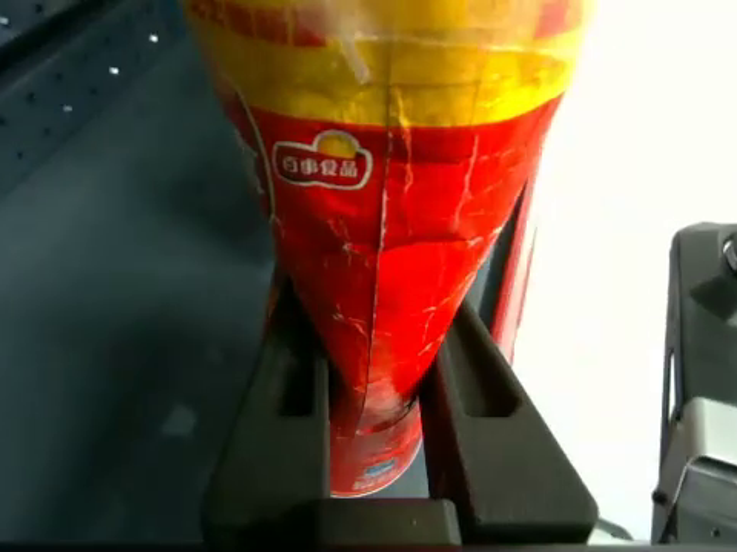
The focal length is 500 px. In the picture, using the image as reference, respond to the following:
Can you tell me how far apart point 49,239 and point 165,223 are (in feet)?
0.210

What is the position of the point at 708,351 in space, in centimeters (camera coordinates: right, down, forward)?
(25.6, 5.8, 40.3)

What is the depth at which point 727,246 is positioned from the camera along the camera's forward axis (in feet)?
1.493

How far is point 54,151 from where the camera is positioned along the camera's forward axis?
1.045ft

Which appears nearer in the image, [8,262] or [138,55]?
[8,262]

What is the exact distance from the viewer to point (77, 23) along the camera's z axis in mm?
328

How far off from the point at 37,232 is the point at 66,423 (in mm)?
125

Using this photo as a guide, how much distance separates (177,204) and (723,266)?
0.437m

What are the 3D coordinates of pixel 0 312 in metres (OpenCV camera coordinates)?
(-0.187, 0.018, 0.244)

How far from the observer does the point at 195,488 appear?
208 mm

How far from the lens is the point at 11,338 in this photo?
236 millimetres

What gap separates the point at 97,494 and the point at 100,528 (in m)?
0.013

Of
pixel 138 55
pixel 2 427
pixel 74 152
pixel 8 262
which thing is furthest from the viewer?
pixel 138 55

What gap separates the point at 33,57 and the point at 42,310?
166 millimetres

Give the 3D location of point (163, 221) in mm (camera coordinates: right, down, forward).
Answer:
(-122, -32, 294)

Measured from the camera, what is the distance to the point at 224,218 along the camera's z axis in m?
0.299

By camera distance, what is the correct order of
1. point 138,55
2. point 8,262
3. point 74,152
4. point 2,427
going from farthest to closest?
point 138,55, point 74,152, point 8,262, point 2,427

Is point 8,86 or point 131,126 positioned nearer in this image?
point 8,86

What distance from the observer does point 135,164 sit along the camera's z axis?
1.055ft

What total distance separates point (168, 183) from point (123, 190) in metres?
0.027

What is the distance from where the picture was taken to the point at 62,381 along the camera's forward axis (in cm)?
22.6

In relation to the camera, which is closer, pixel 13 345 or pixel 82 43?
pixel 13 345

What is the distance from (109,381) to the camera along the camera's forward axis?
0.752ft
